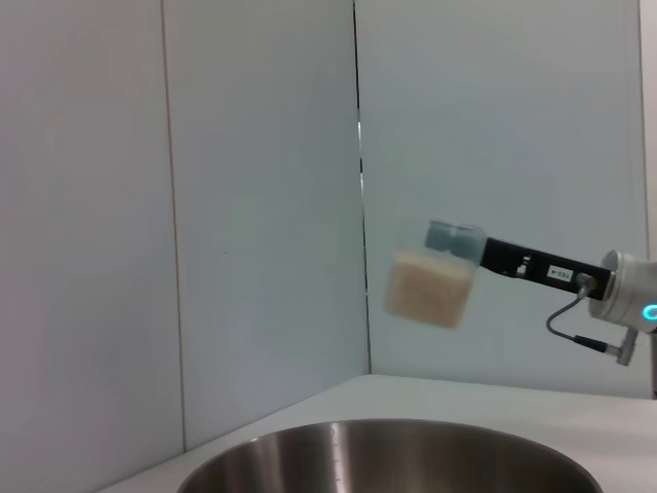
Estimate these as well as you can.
Check: the surface at x=203, y=250 nearer than 470mm to camera? Write 1 for yes and 0 for no. -> 0
How far does the camera sit from the surface at x=550, y=410 in mm? Digits only. -> 750
How far from the camera would you say the surface at x=153, y=224 is in mm? Digits only. -> 635
Need to know if the surface at x=31, y=103 is further from the camera than the surface at x=587, y=112. Write 1 for yes and 0 for no. -> 0
depth of the surface at x=118, y=298
(in mm) Digits only. -> 597
From this vantage point, how far off is the surface at x=67, y=337 in mm? Digits only. -> 549
